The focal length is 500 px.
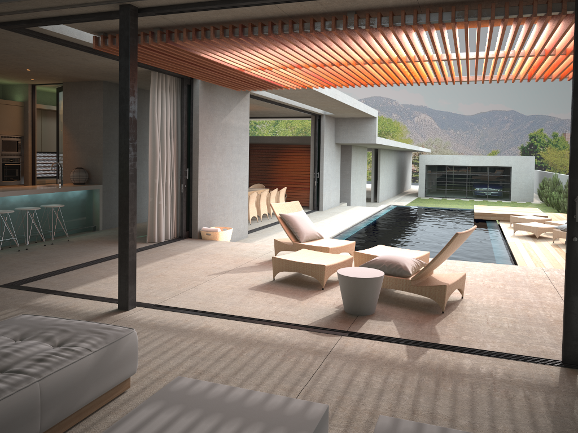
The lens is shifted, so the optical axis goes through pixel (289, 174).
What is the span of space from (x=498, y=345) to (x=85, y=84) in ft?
28.9

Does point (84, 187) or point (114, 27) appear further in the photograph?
point (84, 187)

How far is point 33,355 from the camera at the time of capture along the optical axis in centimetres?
277

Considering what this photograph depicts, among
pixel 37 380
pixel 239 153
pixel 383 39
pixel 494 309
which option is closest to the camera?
pixel 37 380

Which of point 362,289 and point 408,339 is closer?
point 408,339

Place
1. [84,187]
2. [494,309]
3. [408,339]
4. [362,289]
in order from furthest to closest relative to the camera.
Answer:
[84,187], [494,309], [362,289], [408,339]

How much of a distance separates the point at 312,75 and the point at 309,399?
532cm

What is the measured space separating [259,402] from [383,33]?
3643 millimetres

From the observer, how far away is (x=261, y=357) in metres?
3.77

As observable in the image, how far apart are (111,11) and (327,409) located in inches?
166

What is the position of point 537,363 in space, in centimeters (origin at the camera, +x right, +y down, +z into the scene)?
(186, 142, 375)

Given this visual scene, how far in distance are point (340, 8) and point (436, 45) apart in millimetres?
1349

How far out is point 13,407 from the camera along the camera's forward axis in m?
2.34

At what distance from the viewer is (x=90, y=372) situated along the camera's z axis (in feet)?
9.24

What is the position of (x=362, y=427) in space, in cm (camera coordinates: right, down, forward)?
(42, 143, 282)

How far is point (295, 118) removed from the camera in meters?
18.9

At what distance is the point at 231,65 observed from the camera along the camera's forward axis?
6966mm

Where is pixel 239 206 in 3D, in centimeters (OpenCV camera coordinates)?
(-108, 68, 1075)

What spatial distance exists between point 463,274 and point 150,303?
11.0 feet

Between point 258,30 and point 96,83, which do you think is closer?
point 258,30

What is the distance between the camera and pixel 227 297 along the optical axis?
541 centimetres

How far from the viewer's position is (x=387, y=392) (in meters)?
3.26

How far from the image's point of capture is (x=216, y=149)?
9.73 m
